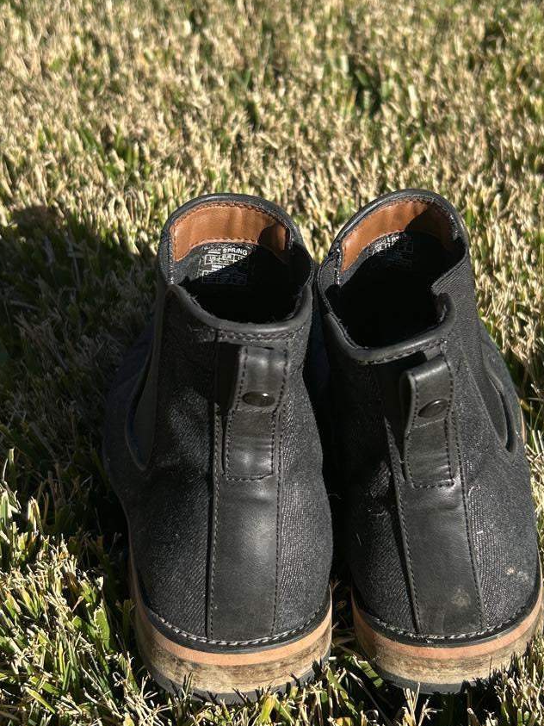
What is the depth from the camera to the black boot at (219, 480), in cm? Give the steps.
Opposite edges: (193, 198), (231, 701)
Actual size across the line of sight ~ 19.6 cm
Apparent size = sqrt((231 - 193)**2 + (701 - 198)**2) = 504 px
Focal length ~ 1020 px
Depth = focal length * actual size / apparent size = 1020 * 19.6 / 504 = 39.7 cm
